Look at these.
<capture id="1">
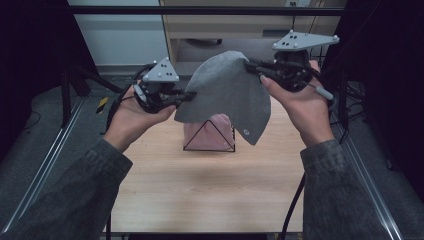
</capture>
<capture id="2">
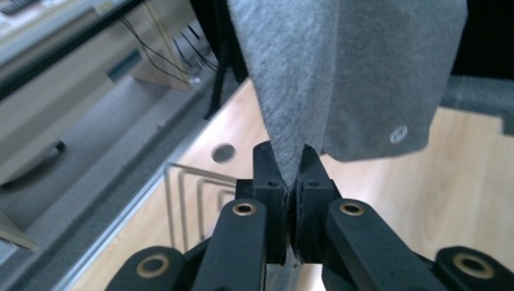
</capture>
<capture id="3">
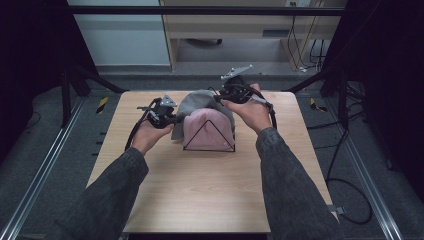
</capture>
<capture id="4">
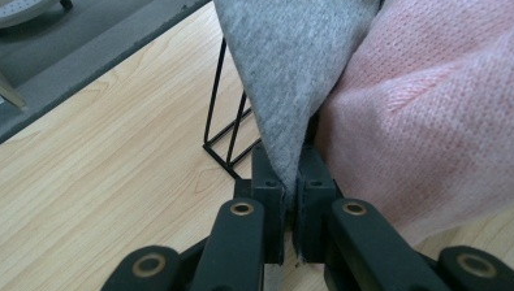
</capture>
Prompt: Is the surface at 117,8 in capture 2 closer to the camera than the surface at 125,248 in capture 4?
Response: no

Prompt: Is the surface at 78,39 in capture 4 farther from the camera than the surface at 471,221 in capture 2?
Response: yes

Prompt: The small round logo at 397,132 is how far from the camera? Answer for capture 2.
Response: 6.6 in

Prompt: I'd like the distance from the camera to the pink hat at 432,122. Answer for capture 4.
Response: 2.8 in

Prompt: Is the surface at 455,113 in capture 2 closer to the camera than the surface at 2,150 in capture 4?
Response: no

